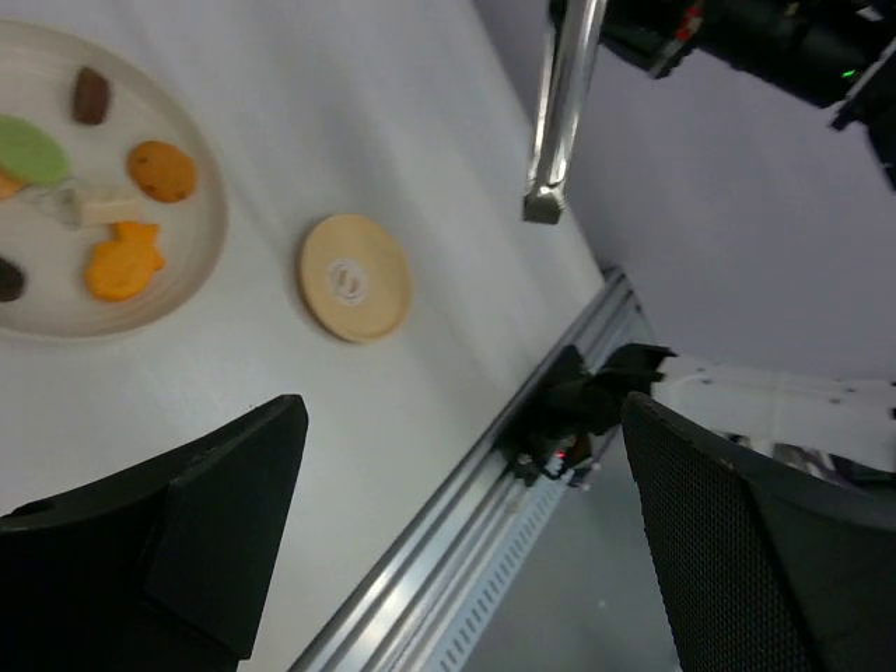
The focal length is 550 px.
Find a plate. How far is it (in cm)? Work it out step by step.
Pixel: (356, 280)
Edge pixels: (311, 234), (401, 324)
Size in pixels = √((401 - 311)² + (324 - 234)²) = 127 px
True size ≈ 11.3 cm
Distance = focal length × true size / size in pixels = 550 × 11.3 / 127 = 48.9 cm
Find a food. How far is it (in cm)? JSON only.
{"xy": [163, 171], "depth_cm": 37.8}
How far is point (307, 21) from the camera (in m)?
0.507
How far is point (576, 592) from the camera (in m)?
0.633
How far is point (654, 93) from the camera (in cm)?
69.5
